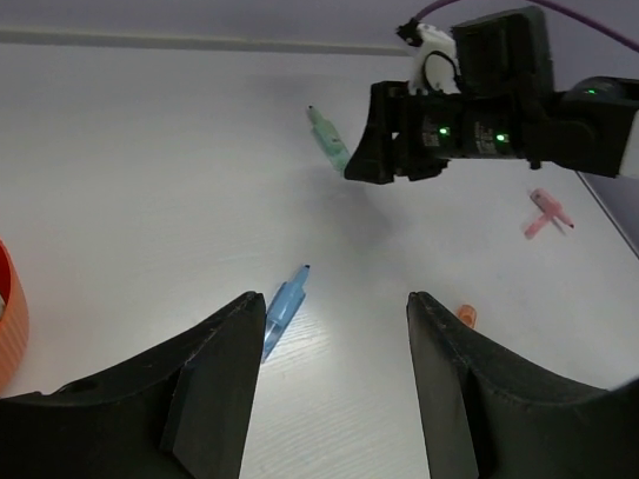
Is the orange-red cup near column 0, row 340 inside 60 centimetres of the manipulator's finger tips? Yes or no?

yes

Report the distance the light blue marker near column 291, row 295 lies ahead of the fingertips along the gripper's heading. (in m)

approximately 0.167 metres

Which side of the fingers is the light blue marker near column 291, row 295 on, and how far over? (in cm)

5.3 centimetres left

